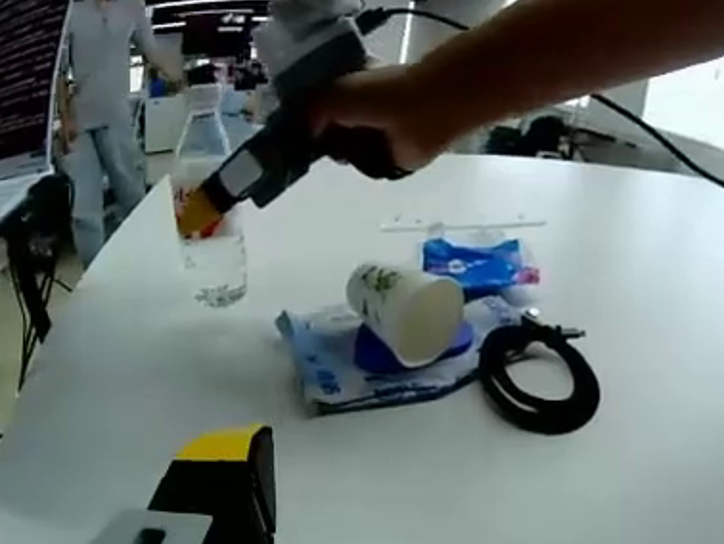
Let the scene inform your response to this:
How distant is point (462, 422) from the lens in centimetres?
27.4

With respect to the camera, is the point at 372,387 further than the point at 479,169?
No

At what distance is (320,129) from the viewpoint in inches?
9.98

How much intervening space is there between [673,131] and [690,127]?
155 mm

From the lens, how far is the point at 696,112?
6.158ft

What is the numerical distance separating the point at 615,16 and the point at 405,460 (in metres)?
0.287

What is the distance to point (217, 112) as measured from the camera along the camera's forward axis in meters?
0.287

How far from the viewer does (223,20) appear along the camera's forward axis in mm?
2753

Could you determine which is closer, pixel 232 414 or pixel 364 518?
pixel 364 518

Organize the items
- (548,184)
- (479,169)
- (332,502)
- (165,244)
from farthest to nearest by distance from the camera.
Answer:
(479,169), (548,184), (165,244), (332,502)

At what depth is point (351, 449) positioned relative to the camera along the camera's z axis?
0.841ft

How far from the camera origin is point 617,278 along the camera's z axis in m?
0.470

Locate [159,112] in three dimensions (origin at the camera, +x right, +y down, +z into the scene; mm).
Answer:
(-2802, -1949, 4551)

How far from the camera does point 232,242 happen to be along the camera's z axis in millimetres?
328

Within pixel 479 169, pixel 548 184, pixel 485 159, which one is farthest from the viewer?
pixel 485 159

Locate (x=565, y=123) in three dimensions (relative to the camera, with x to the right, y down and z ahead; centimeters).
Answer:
(139.6, -107.5, 247.0)

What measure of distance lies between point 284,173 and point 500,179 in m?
0.790

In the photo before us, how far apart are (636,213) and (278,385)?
0.850 m

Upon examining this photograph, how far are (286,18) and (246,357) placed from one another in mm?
263

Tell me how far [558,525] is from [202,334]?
33.3 cm

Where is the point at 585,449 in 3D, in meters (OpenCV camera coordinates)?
(0.149, 0.130, 0.236)

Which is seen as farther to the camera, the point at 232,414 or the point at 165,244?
the point at 165,244

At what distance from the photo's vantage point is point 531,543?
0.591 feet
